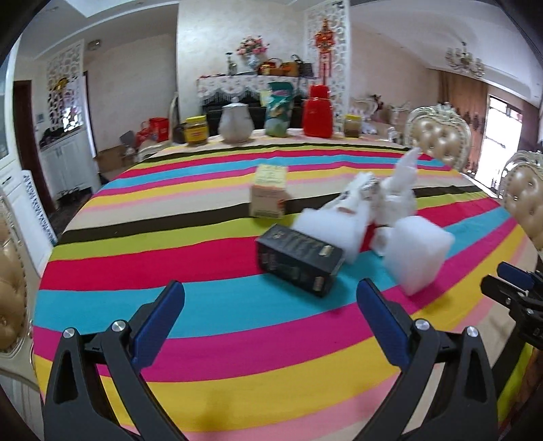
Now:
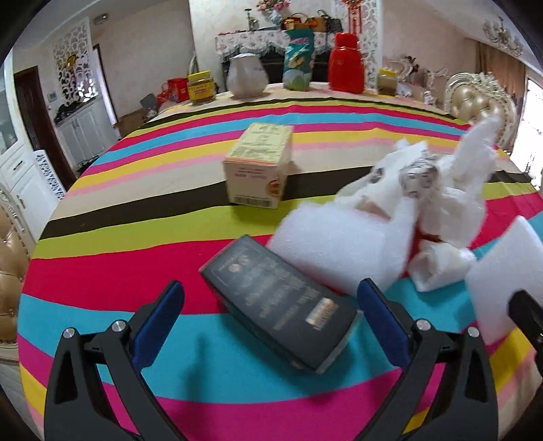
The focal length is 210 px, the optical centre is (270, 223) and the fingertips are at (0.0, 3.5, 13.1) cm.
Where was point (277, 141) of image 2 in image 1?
[280, 176]
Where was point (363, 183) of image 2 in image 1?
[337, 200]
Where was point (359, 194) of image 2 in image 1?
[335, 206]
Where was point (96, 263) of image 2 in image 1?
[138, 258]
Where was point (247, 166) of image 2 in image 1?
[266, 190]
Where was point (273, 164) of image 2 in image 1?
[283, 188]
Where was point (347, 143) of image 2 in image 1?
[322, 178]
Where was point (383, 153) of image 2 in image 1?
[348, 182]
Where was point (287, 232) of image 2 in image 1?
[299, 225]
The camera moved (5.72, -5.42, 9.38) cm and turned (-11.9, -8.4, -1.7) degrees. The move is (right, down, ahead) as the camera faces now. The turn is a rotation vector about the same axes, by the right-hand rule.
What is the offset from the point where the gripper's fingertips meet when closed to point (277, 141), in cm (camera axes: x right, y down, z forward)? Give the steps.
Match in image 1: (280, 176)
Lens distortion: small
Corrected for the turn = (280, 176) rotated by (11.9, 8.4, 1.7) degrees = (316, 127)
Shift in x = 316 - 277 = 39 px
Pixels from centre = 316 - 270 = 46 px
Depth = (focal length * move right - pixels from centre * move ahead) / shift = (210 * 5.72 - 46 * 9.38) / 39 = (1201.2 - 431.48) / 39 = 769.72 / 39 = 19.7 cm
Right of the camera ~ 0.7 cm
Down from the camera ~ -8.1 cm
Offset = (right, down, depth) - fingertips = (0.7, -8.1, 19.7) - (0.0, 3.5, 13.1) = (0.7, -11.6, 6.6) cm
If I closed now, would that point be between the fingertips? no
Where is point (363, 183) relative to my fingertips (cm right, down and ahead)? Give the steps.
Match in image 1: (337, 200)
Lens distortion: small
Corrected for the turn = (337, 200) rotated by (11.9, 8.4, 1.7) degrees = (379, 154)
Shift in y = 154 - 183 = -29 px
Pixels from centre = 154 - 223 = -69 px
Depth = (focal length * move down - pixels from centre * move ahead) / shift = (210 * (-5.42) - (-69) * 9.38) / (-29) = (-1138.2 - (-647.22)) / (-29) = -490.98 / (-29) = 16.9 cm
Right of the camera ~ 8.2 cm
Down from the camera ~ -3.6 cm
Offset = (right, down, depth) - fingertips = (8.2, -3.6, 16.9) - (0.0, 3.5, 13.1) = (8.2, -7.1, 3.8) cm
If I closed now, would that point be between the fingertips? no
